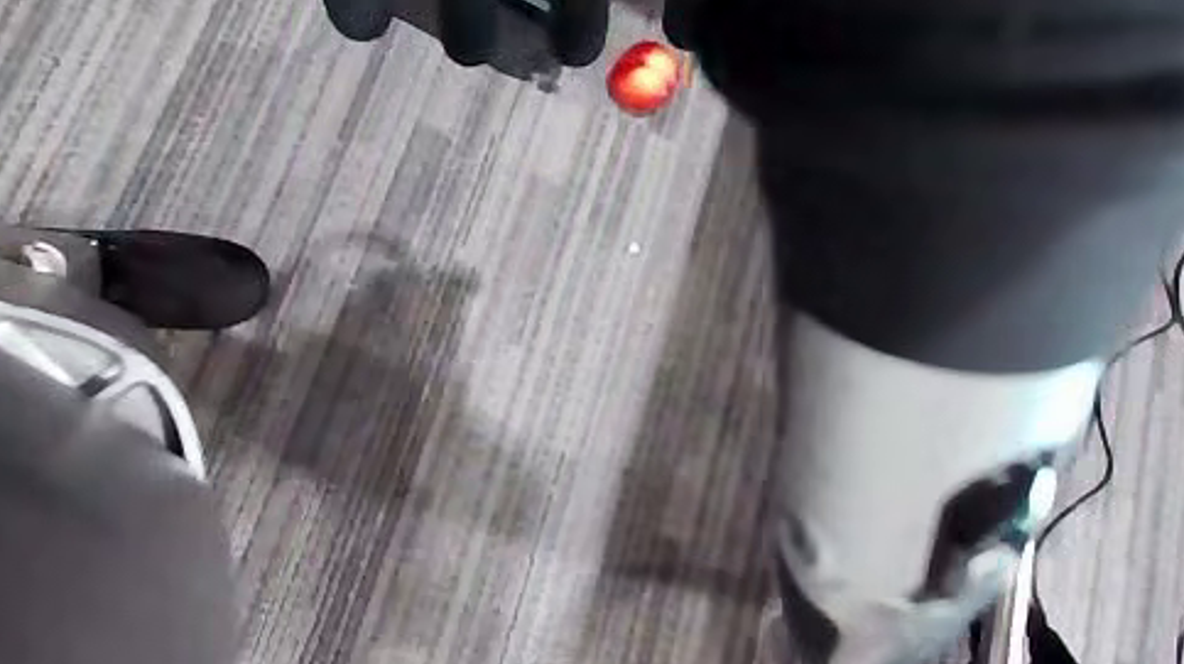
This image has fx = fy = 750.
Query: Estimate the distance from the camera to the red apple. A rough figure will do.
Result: Roughly 617 mm
